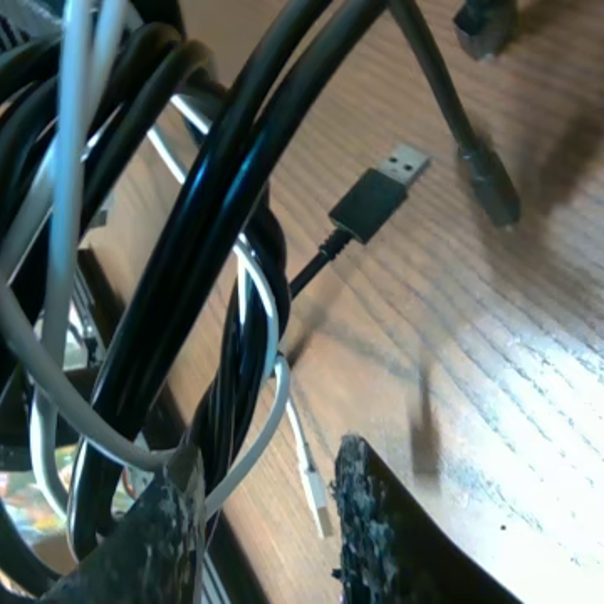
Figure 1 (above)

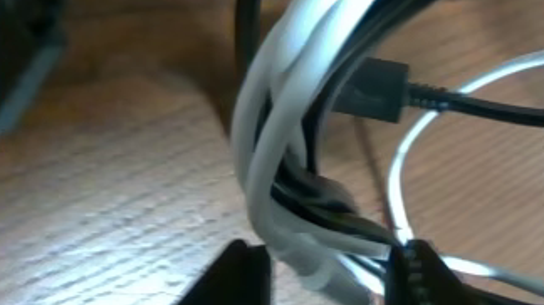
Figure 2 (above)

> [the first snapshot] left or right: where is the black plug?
right
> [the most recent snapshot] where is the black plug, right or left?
left
